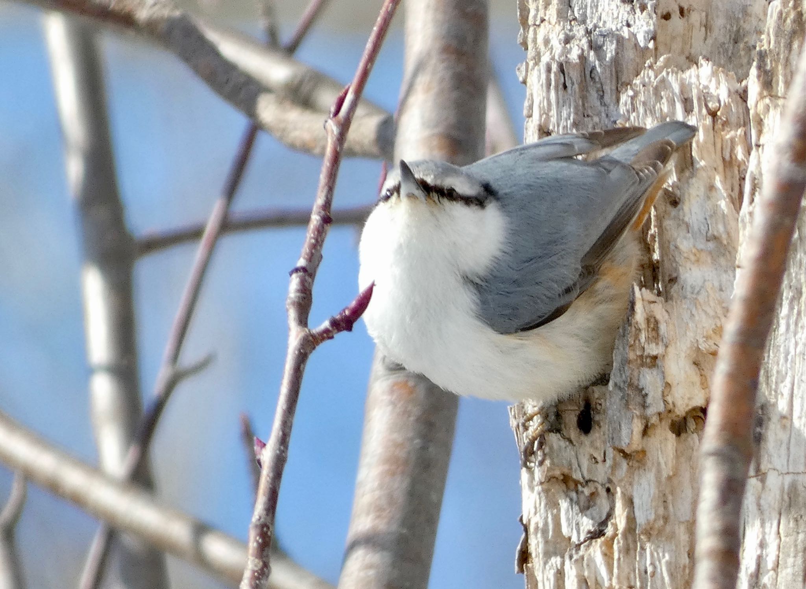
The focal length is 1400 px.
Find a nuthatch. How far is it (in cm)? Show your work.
Location: (513, 262)
Endpoints: (380, 346), (692, 136)
Apparent size = sqrt((692 - 380)^2 + (346 - 136)^2) = 376 px
True size ≈ 11.5 cm
Distance from the camera = focal length * true size / apparent size = 1400 * 11.5 / 376 = 42.8 cm
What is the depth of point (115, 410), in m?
0.562
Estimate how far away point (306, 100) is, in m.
0.538
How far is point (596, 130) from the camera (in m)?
0.450
